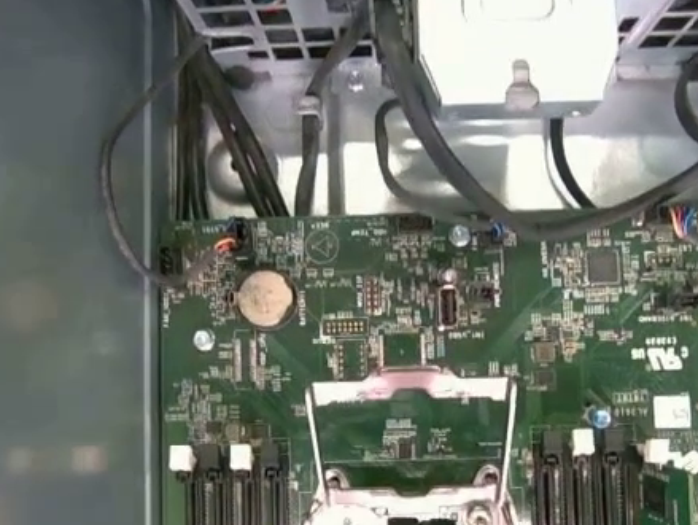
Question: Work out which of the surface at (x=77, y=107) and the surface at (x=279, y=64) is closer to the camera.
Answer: The surface at (x=77, y=107)

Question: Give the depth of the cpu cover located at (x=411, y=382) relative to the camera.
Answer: Approximately 8.3 inches

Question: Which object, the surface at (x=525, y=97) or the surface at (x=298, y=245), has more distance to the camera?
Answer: The surface at (x=298, y=245)

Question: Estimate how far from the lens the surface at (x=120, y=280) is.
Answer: Approximately 8.3 inches

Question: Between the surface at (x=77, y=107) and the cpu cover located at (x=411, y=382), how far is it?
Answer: Approximately 5.2 inches

